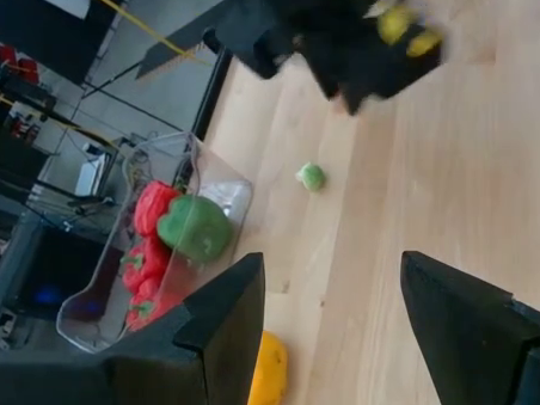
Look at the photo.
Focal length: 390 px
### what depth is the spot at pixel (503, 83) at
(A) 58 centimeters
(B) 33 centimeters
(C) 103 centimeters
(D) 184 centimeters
B

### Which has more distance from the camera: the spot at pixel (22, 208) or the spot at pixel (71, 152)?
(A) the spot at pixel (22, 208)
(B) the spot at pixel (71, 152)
B

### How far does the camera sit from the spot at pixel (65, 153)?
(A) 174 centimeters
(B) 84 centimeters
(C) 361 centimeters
C

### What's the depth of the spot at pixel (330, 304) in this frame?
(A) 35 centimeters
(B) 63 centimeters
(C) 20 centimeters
A

